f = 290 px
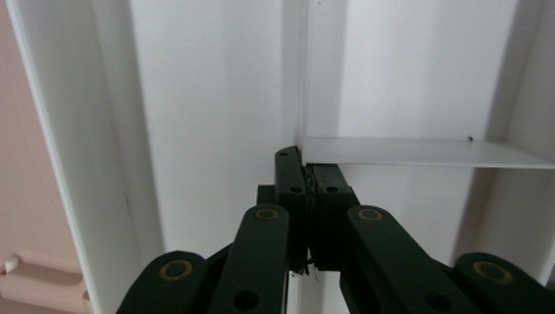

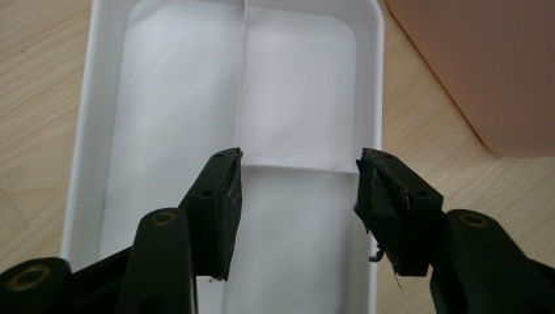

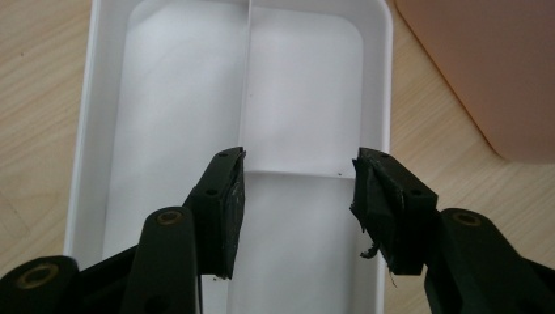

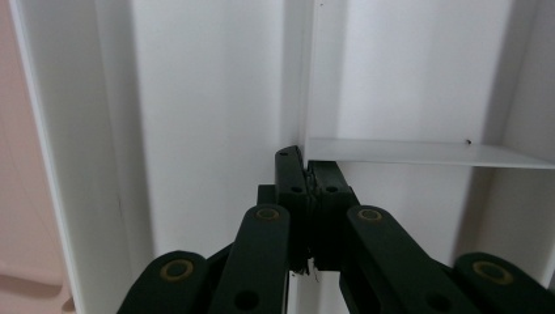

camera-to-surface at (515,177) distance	6 inches
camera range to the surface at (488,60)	6 inches
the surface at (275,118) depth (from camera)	6 inches
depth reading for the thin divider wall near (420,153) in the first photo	4 inches
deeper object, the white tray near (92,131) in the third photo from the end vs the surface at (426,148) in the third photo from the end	the surface at (426,148) in the third photo from the end
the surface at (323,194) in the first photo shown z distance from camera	3 inches
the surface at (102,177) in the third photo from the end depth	6 inches
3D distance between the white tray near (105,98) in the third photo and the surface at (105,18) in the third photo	2 inches
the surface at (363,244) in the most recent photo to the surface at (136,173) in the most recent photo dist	6 inches
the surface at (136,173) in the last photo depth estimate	7 inches
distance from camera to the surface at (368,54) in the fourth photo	6 inches
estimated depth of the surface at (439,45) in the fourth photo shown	6 inches
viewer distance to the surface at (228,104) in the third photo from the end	7 inches
